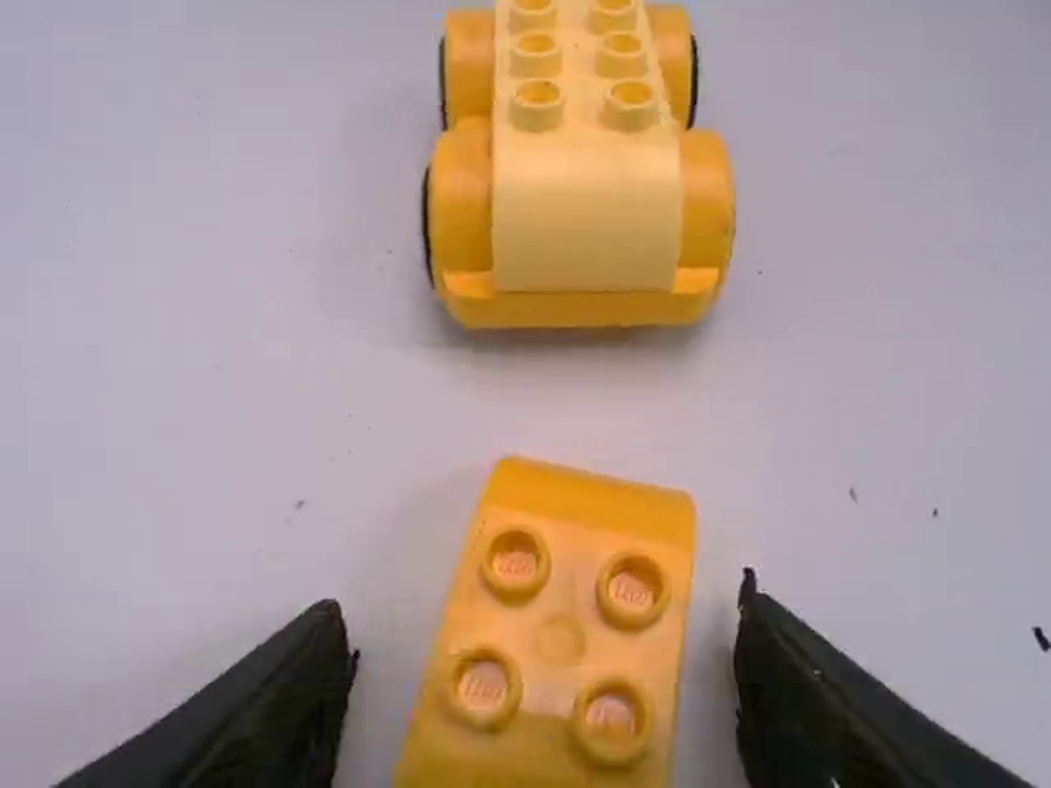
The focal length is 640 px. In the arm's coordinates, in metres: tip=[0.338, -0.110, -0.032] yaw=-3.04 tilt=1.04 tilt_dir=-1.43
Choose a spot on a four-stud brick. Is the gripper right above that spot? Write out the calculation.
Four-stud brick: pixel (559, 637)
Going straight down, the gripper lands at: (542, 632)
Gap right in the picture ≈ 0.004 m
Gap up in the picture ≈ -0.004 m
Picture right, in the arm's axes = (cos(yaw), sin(yaw)) = (cos(-3.04), sin(-3.04)) = (-0.995, -0.101)
Picture up, in the arm's axes = (-sin(yaw), cos(yaw)) = (0.101, -0.995)
Move = gap right · picture right + gap up · picture up = 0.004 · (-0.995, -0.101) + (-0.004) · (0.101, -0.995) = (-0.004, 0.004) m
New position = tip + move = (0.338, -0.110) + (-0.004, 0.004) = (0.334, -0.106) m
Distance to move = √((-0.004)² + 0.004²) = 0.006 m
Lined up (within 0.02 m)? 0.006 < 0.02, so yes
